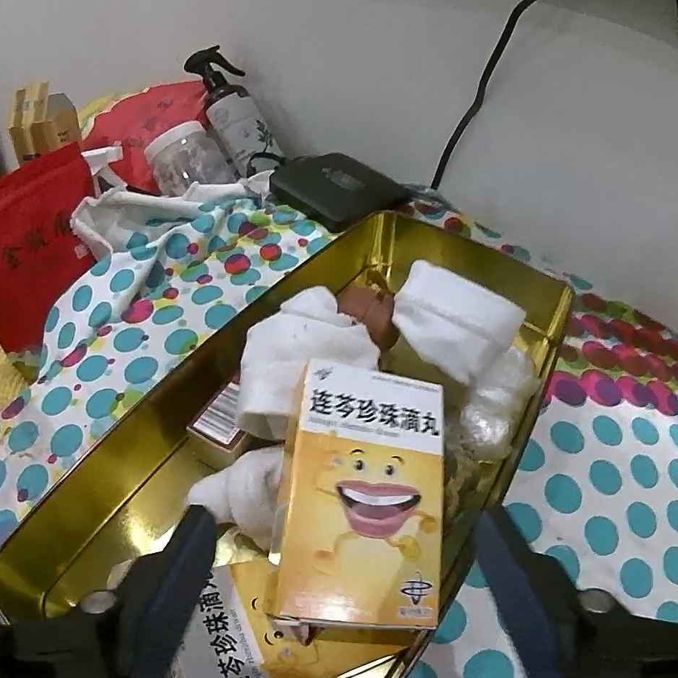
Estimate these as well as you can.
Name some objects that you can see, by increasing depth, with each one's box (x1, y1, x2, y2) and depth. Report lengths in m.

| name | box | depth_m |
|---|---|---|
| yellow medicine box | [271, 360, 444, 629] | 0.127 |
| clear plastic wrapper | [459, 346, 539, 460] | 0.219 |
| clear plastic jar | [145, 121, 237, 196] | 0.377 |
| black spray bottle | [184, 45, 283, 178] | 0.411 |
| red bag | [82, 79, 208, 194] | 0.431 |

